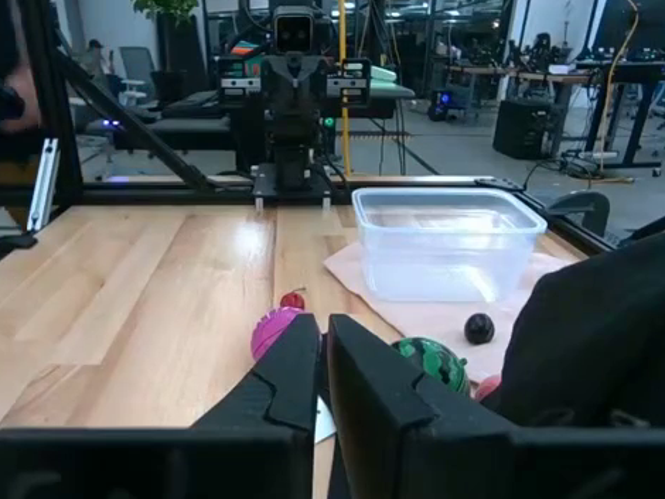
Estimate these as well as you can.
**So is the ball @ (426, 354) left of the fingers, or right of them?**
Right.

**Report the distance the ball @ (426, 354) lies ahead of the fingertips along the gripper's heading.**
Approximately 159 mm.

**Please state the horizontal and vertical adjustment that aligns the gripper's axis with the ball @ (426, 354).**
Right by 81 mm, then down by 108 mm.

